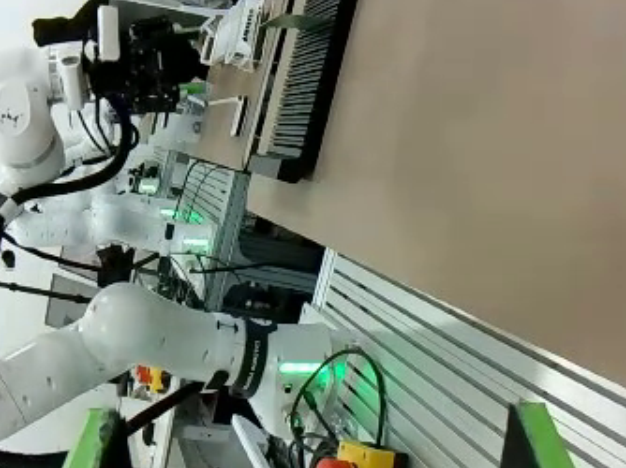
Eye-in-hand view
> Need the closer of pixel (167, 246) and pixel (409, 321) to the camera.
pixel (409, 321)
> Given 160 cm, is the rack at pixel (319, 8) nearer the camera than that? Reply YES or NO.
YES.
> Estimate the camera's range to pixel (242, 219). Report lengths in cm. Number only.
214.5
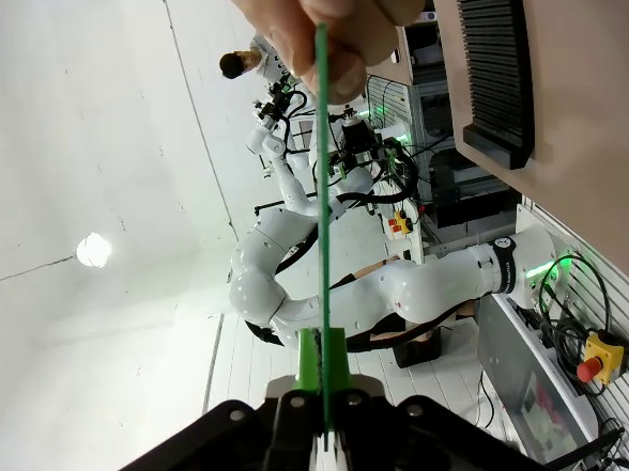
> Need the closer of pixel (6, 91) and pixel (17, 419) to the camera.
pixel (17, 419)
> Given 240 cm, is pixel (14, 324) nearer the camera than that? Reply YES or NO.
NO.
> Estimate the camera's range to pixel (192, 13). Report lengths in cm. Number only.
412.0
